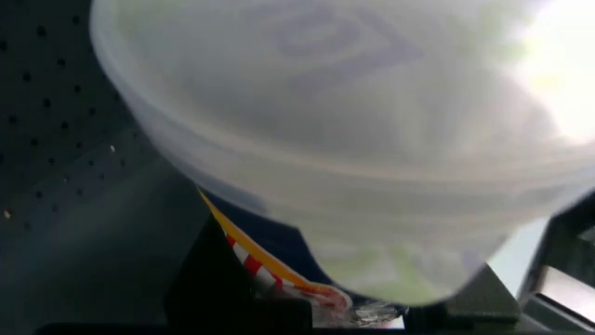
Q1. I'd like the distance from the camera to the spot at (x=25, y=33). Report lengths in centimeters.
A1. Approx. 21.0 centimeters

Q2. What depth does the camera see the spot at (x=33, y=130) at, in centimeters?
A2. Approx. 24.4 centimeters

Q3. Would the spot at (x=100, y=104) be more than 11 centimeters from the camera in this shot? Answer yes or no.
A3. Yes

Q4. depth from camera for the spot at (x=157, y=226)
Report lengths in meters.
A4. Approx. 0.314 meters

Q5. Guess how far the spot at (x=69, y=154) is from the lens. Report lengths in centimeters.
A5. Approx. 27.7 centimeters

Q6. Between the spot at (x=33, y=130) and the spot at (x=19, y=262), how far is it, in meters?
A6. Approx. 0.120 meters

